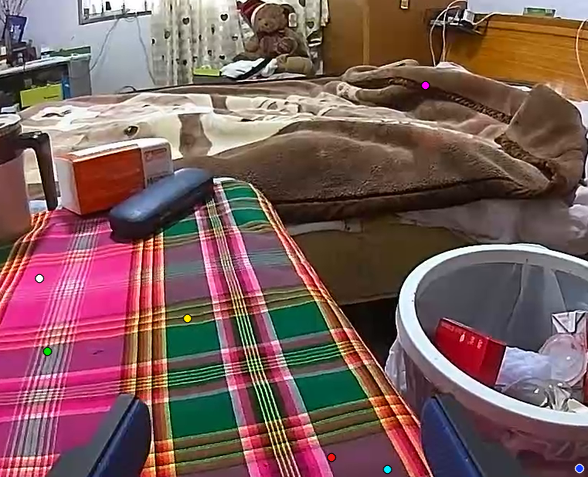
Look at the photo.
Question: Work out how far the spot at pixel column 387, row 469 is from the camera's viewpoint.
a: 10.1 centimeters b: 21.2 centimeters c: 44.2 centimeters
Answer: b

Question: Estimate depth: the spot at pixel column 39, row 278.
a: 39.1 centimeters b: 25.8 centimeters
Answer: a

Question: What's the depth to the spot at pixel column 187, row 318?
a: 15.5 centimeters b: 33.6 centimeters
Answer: b

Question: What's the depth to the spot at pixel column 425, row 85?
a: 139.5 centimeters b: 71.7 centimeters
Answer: a

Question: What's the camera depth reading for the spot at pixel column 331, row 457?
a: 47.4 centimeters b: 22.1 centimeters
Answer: b

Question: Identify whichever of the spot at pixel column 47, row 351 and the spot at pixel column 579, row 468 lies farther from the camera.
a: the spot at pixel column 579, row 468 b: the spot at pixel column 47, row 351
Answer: b

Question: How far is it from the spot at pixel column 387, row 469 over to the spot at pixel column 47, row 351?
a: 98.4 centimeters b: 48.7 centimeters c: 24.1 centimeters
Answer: c

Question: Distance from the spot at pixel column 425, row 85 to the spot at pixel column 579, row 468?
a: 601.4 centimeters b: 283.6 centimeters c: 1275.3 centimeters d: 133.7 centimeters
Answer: d

